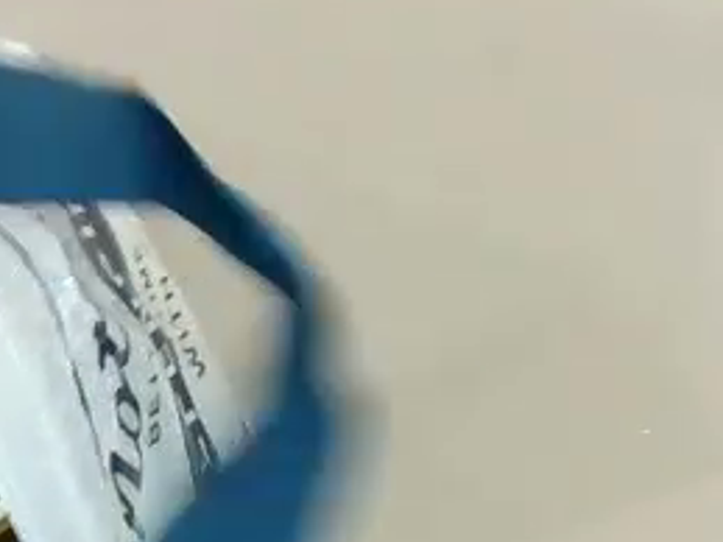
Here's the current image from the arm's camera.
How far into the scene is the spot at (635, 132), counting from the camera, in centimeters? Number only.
49.4
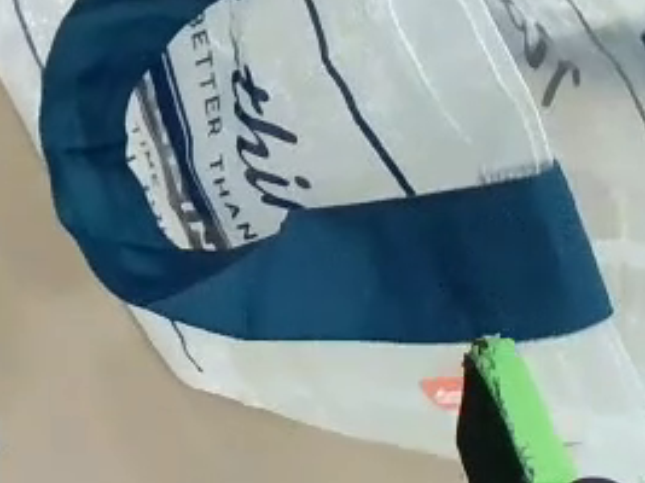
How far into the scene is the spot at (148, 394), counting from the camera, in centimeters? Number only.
44.2
